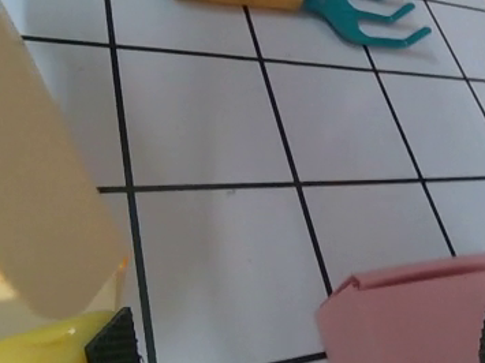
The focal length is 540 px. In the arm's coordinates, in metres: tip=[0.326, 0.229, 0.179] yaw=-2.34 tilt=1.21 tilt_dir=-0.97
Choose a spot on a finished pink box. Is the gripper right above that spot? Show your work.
Finished pink box: at (399, 328)
Spot straight below the gripper: below the picture
Offset right in the picture ≈ 0.111 m
Offset up in the picture ≈ 0.061 m
Picture right, in the arm's axes = (cos(yaw), sin(yaw)) = (cos(-2.34), sin(-2.34)) = (-0.696, -0.718)
Picture up, in the arm's axes = (-sin(yaw), cos(yaw)) = (0.718, -0.696)
Move = offset right × picture right + offset up × picture up = 0.111 × (-0.696, -0.718) + 0.061 × (0.718, -0.696) = (-0.033, -0.122) m
New position = tip + move = (0.326, 0.229) + (-0.033, -0.122) = (0.293, 0.107) m
Length of the move = √((-0.033)² + (-0.122)²) = 0.126 m
Lined up (within 0.02 m)? 0.126 ≥ 0.02, so no
